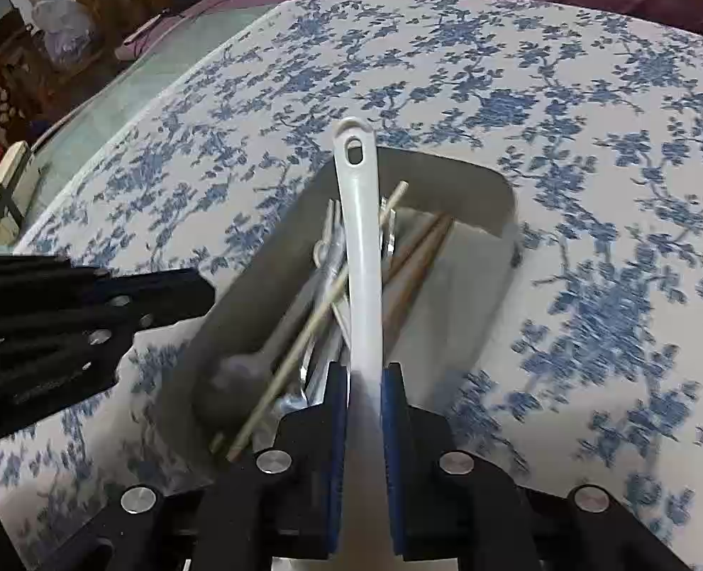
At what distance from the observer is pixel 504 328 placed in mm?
233

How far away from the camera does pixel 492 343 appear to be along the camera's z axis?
0.23 metres

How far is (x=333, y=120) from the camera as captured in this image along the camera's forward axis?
1.277ft

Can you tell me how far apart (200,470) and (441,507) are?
0.655ft

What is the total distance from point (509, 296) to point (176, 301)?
17.9 centimetres

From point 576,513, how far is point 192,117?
536 millimetres

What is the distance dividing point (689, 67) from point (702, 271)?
27.7 centimetres

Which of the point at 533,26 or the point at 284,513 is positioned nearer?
the point at 284,513

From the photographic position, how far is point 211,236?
341 millimetres

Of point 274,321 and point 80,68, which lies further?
point 80,68

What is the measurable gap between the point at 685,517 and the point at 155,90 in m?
0.77

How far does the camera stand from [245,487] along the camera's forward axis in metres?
0.07

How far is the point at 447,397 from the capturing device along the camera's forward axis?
21.9 cm

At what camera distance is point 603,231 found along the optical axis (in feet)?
0.80

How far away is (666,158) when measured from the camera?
0.858 feet

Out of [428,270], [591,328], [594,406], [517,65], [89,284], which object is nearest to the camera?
[89,284]

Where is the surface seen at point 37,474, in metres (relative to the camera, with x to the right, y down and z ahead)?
(-0.249, 0.152, 0.256)

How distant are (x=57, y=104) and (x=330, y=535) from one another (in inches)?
69.15

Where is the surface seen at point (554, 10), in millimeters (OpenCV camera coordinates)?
(254, -344, 427)

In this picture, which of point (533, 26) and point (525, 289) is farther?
point (533, 26)

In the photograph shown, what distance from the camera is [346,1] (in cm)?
57.3

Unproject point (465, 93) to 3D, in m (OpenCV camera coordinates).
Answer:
(0.103, -0.175, 0.363)

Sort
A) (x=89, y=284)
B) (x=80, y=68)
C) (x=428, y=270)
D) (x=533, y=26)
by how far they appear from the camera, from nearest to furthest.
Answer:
(x=89, y=284) < (x=428, y=270) < (x=533, y=26) < (x=80, y=68)
